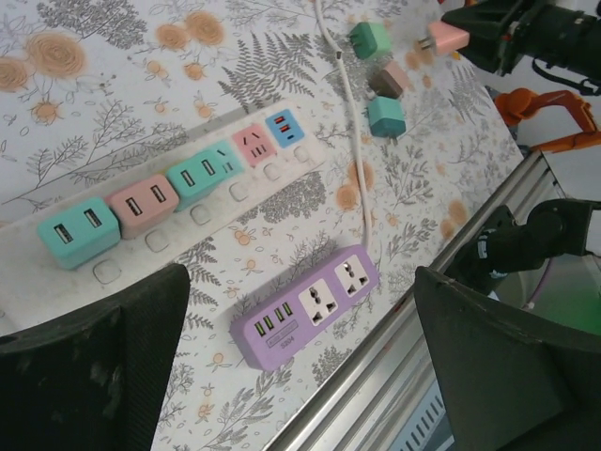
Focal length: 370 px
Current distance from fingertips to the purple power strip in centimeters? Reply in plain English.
The distance separating the purple power strip from the fingertips is 19.6 cm.
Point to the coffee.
I don't see the coffee anywhere in the frame.
